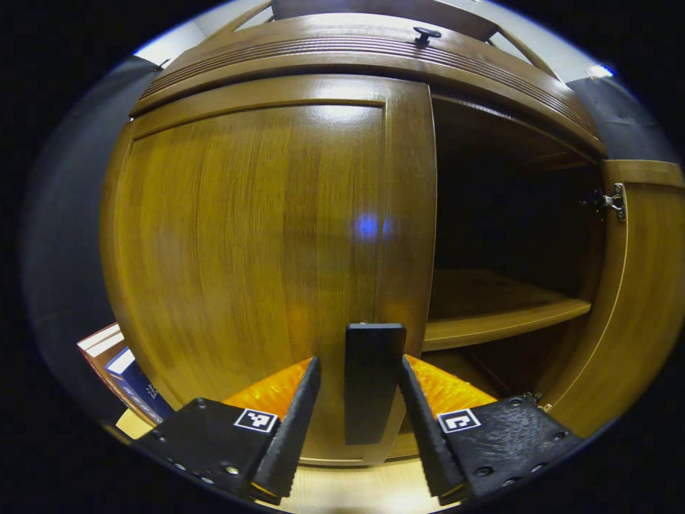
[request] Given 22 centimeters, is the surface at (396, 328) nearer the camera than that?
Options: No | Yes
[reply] Yes
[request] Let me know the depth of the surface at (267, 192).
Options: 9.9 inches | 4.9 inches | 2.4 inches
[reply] 4.9 inches
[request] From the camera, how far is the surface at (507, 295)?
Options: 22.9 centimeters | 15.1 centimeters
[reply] 22.9 centimeters
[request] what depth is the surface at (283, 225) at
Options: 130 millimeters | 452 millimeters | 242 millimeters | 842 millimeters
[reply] 130 millimeters
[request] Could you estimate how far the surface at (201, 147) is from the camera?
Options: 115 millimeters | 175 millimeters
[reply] 115 millimeters
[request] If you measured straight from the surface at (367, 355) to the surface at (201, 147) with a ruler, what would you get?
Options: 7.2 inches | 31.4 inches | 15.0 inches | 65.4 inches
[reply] 7.2 inches
